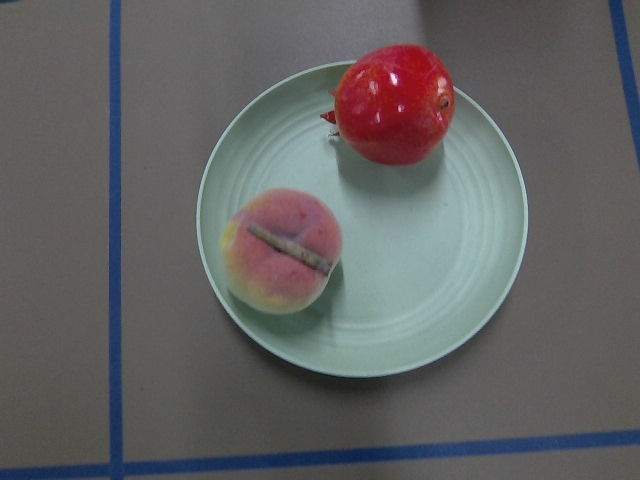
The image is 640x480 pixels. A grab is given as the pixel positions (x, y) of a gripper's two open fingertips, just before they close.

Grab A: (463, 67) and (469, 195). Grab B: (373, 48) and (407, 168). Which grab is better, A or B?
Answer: B

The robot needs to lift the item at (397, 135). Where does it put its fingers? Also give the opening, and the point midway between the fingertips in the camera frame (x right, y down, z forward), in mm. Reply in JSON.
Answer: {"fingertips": [[327, 102], [461, 114]], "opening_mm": 90, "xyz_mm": [49, -88, 311]}

